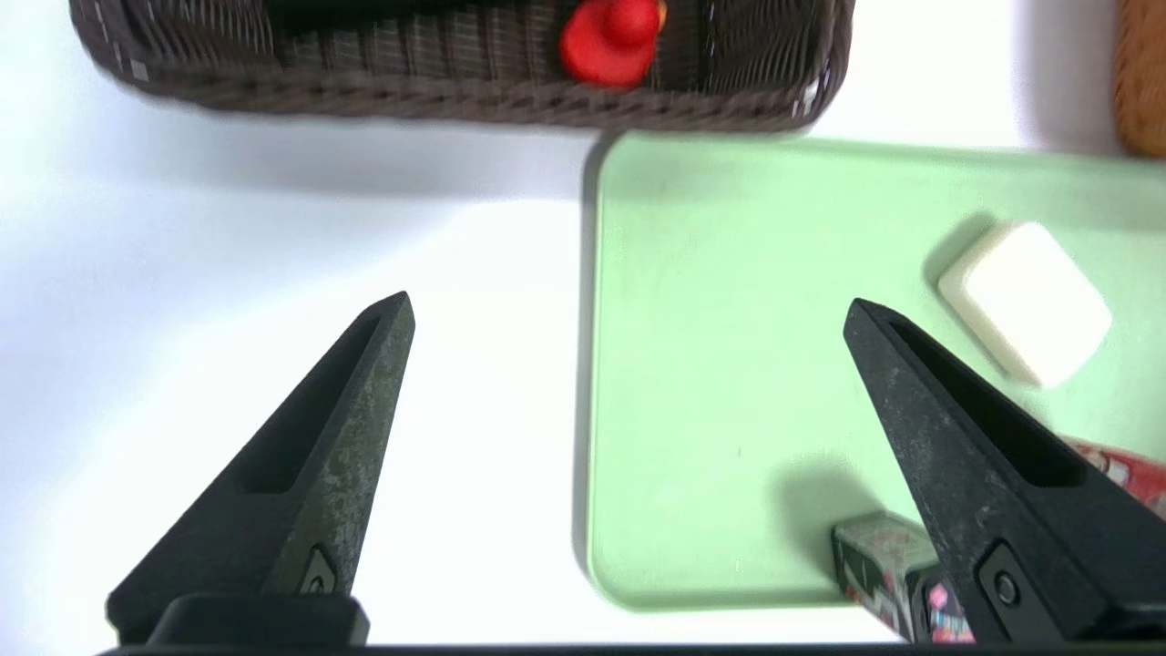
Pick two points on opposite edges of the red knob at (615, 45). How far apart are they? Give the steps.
True span ≈ 4.8 cm
Edges: (559, 45), (656, 45)
Span in the image = 656 - 559 = 97 px
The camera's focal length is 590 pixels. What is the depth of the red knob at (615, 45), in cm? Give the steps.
Depth = focal length · true span / span in the image = 590 · 4.8 / 97 = 29.2 cm
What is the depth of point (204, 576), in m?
0.063
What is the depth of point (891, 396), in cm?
10.5
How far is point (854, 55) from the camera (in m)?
0.348
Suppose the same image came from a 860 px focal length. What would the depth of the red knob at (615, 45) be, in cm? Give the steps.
Depth = focal length · true span / span in the image = 860 · 4.8 / 97 = 42.6 cm
